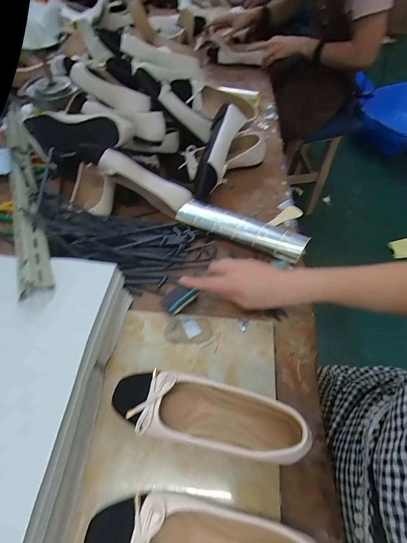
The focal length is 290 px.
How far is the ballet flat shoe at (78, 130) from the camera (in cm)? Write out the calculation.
Edge pixels: (27, 131), (133, 131)
Real size across the view ≈ 20.6 cm
Size in the image = 133 - 27 = 106 px
Depth = focal length × real size / size in the image = 290 × 20.6 / 106 = 56.4 cm
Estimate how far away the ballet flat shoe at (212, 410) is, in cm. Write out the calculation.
Edge pixels: (112, 395), (312, 440)
Real size across the view ≈ 25.6 cm
Size in the image = √((312 - 112)² + (440 - 395)²) = 205 px
Depth = focal length × real size / size in the image = 290 × 25.6 / 205 = 36.2 cm
